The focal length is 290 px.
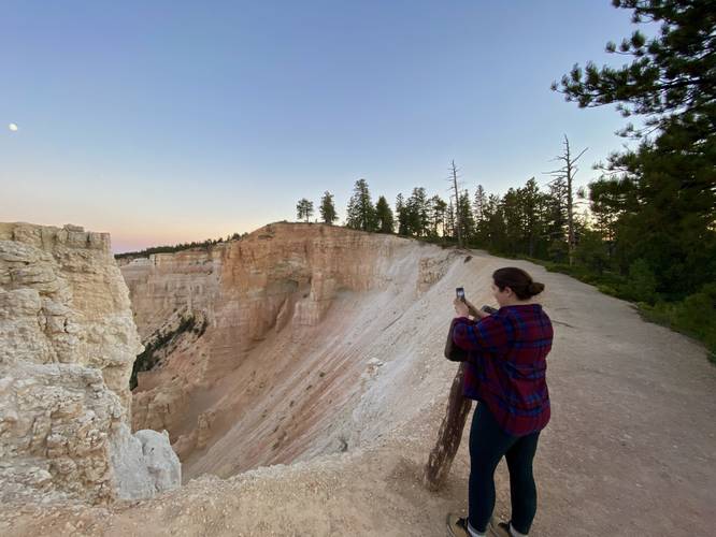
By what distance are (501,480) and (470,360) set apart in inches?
78.6

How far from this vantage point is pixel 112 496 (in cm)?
457

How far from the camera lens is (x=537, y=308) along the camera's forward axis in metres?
2.14

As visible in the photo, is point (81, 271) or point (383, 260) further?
point (383, 260)

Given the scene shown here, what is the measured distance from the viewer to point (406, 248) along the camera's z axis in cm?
2566

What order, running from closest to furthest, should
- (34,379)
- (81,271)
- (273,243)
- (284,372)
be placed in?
(34,379) < (81,271) < (284,372) < (273,243)

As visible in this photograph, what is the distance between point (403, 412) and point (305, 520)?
12.3 feet

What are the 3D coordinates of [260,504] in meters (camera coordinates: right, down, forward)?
(-0.99, 2.39, 2.97)

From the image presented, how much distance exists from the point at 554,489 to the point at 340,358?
17265 mm

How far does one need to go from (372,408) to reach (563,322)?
20.1 feet

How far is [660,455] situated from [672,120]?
19.4 feet

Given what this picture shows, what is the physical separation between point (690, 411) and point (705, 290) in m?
4.20

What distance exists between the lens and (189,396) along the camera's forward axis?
2575 centimetres

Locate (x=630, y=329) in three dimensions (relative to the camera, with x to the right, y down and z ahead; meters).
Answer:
(7.49, 1.67, 8.05)

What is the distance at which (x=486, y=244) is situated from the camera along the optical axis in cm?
3266

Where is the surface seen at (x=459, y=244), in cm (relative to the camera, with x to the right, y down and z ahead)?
(871, -207, 2512)

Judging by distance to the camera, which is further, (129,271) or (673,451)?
(129,271)

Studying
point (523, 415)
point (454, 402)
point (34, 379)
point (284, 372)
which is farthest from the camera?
point (284, 372)

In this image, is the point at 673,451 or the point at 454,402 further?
the point at 673,451

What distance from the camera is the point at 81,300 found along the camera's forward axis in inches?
363

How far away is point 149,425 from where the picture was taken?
2331 cm

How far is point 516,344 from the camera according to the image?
6.75 ft

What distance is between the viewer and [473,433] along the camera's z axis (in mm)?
2293
